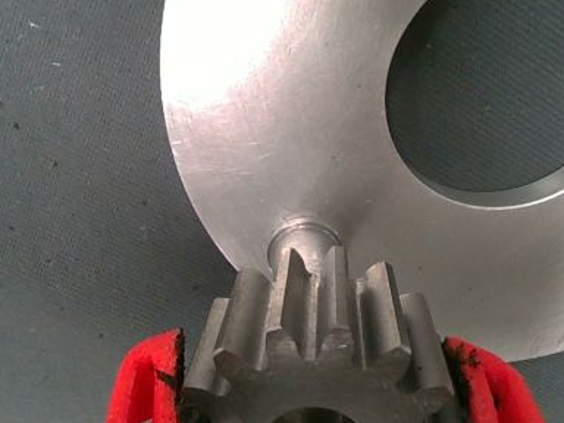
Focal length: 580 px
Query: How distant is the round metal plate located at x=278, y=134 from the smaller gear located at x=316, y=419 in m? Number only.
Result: 0.057
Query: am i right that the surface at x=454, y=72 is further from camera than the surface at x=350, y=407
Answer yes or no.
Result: Yes
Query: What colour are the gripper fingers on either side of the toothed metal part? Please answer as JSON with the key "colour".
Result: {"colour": "red"}
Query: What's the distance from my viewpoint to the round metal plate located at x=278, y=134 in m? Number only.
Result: 0.118
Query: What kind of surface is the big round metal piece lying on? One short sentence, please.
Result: It is lying on a dark grey, finely textured surface with a few specks on it.
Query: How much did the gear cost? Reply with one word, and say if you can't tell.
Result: Unknown
